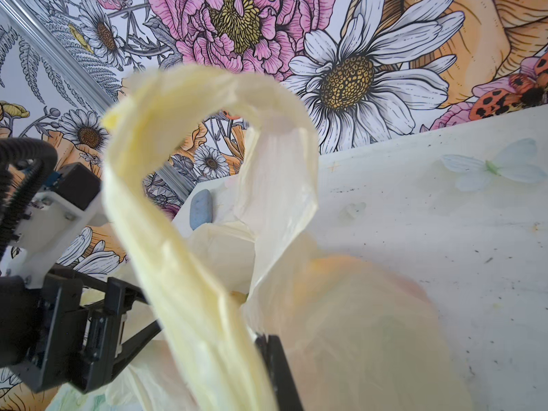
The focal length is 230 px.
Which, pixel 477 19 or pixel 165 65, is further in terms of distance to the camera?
pixel 165 65

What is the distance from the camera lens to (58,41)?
0.587 meters

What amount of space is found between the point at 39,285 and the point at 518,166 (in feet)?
1.802

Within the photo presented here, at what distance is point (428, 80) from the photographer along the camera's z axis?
1.329ft

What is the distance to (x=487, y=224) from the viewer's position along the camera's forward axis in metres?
0.296

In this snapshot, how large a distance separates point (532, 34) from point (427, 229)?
0.281 meters

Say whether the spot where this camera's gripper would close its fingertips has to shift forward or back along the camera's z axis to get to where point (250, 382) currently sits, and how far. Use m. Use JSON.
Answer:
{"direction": "back", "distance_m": 0.024}

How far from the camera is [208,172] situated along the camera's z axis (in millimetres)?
780

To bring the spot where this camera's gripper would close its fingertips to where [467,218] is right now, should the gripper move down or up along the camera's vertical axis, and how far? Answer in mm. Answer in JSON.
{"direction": "up", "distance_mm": 39}

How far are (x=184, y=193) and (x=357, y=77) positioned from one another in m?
0.677

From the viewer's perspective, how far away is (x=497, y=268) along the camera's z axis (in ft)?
0.860

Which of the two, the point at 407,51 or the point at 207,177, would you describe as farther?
the point at 207,177

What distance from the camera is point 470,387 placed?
21.1cm

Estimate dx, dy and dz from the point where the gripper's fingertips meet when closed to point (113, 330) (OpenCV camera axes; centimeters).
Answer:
(-13.1, 4.2, 9.2)

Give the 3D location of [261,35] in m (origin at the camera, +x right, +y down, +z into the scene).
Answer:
(-0.024, -0.290, 0.437)

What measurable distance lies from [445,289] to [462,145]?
0.801ft

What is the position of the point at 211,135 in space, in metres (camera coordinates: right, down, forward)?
(-0.177, -0.181, 0.652)

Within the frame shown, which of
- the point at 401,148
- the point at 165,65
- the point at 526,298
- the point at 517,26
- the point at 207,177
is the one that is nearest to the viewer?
the point at 526,298

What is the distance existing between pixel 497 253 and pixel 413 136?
25.5cm

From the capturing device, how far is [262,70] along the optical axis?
47.9cm

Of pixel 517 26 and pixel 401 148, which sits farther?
pixel 401 148

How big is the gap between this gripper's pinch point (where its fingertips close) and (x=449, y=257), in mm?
299

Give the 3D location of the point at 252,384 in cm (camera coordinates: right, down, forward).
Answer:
(-0.7, 5.0, 6.6)

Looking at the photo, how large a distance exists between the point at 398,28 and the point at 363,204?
25.5cm

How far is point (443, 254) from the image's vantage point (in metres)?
0.296

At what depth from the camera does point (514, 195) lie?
0.999 ft

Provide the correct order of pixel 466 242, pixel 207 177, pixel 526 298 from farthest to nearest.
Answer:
pixel 207 177
pixel 466 242
pixel 526 298
